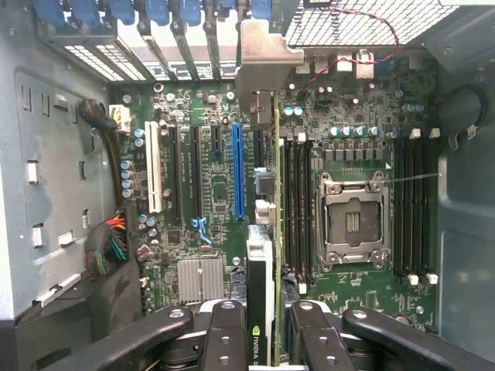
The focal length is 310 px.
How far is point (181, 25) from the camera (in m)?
0.18
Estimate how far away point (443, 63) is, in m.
0.26
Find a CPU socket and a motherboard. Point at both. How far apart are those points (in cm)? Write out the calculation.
CPU socket: at (353, 218), depth: about 31.0 cm
Motherboard: at (356, 143), depth: about 30.4 cm
Difference in the image plane: about 7.6 cm
Depth difference = 31.0 - 30.4 = 0.6 cm
Total distance = sqrt(difference in the image plane^2 + depth difference^2) = sqrt(7.6^2 + 0.6^2) = 7.6 cm
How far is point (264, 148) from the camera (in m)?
0.30
